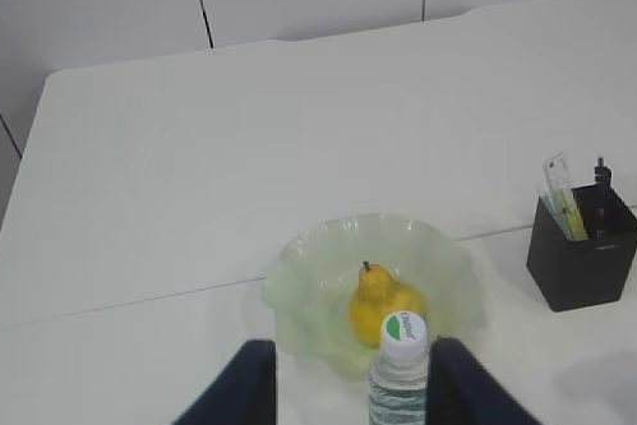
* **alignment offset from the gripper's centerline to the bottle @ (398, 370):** right 37mm, then down 181mm
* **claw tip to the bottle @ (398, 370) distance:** 325mm
